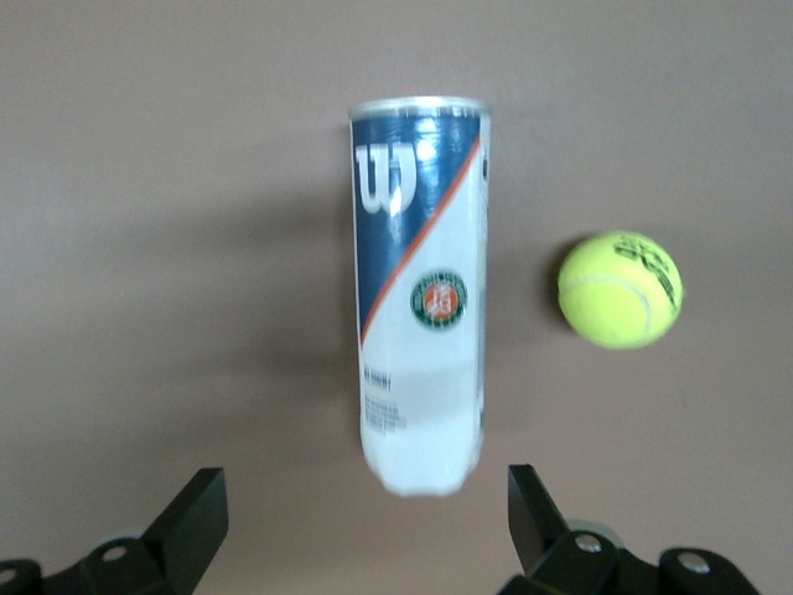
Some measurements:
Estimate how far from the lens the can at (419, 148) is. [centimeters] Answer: 21.7 centimeters
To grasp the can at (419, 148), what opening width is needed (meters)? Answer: 0.067 meters
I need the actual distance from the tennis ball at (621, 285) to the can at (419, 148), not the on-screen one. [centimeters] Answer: 12.9 centimeters
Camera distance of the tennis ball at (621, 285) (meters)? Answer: 0.252 meters
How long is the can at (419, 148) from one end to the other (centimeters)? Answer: 21.0 centimeters
